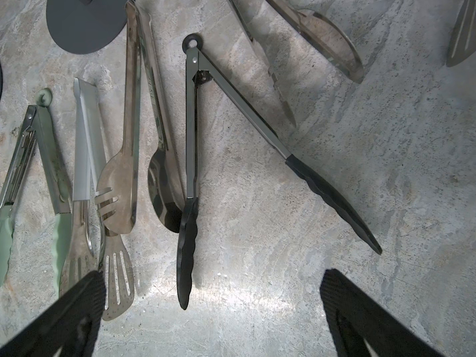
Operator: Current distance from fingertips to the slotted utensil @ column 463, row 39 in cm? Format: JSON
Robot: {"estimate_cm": 25.8}
